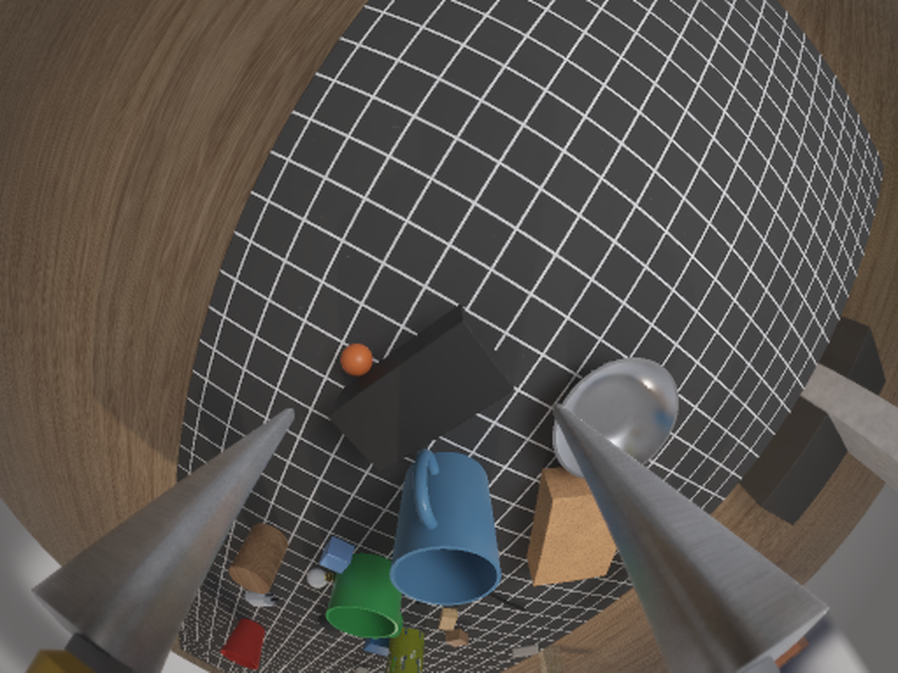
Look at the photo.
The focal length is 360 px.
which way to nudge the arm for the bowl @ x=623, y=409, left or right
right

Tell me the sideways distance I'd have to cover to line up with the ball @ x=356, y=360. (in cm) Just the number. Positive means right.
-5.7

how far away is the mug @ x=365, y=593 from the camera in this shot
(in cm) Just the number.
31.6

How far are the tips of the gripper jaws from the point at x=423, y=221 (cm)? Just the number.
17.4

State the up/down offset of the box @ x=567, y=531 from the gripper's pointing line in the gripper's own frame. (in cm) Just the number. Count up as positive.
-20.0

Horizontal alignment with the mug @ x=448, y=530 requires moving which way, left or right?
right

